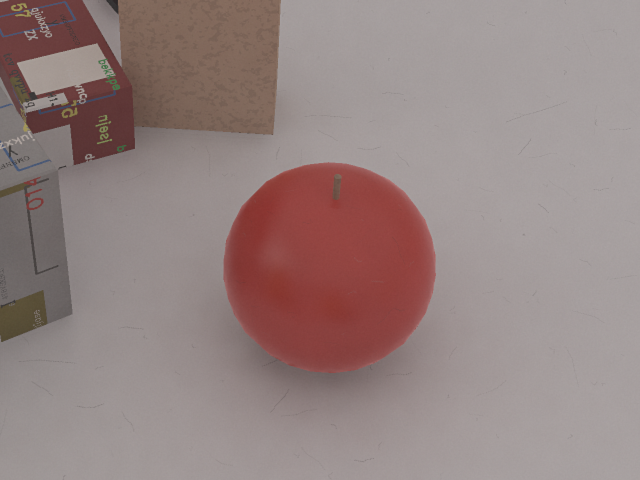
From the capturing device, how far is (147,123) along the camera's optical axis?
2.047 ft

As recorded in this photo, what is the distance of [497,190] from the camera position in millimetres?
612

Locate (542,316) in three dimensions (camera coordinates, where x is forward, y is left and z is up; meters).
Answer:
(0.563, -0.088, -0.030)

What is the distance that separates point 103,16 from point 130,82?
3.33 inches

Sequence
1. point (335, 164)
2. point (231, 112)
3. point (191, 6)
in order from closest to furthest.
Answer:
point (335, 164)
point (191, 6)
point (231, 112)

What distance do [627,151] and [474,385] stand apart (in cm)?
15.6

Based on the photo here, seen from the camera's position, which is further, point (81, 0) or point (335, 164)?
point (81, 0)

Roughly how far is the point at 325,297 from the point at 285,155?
0.470 feet

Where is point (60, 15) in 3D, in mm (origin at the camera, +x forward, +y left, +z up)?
(618, 113, 97)

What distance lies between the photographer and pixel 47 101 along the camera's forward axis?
57.9cm

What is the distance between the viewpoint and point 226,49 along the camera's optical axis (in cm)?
59.3

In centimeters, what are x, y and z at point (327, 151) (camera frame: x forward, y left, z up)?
(62.3, -0.3, 3.9)

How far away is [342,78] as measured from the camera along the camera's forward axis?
2.156ft

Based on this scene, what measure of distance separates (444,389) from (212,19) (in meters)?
0.178

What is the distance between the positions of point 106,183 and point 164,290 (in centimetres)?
6.6

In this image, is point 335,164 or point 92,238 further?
point 92,238

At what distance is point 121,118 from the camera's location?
1.968 ft

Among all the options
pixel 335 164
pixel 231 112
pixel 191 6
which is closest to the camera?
pixel 335 164

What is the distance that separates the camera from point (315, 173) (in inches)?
20.11

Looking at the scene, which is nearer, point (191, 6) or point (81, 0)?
point (191, 6)

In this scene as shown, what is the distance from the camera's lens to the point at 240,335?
54.8cm

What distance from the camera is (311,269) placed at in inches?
19.22

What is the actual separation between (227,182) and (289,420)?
12.7 cm
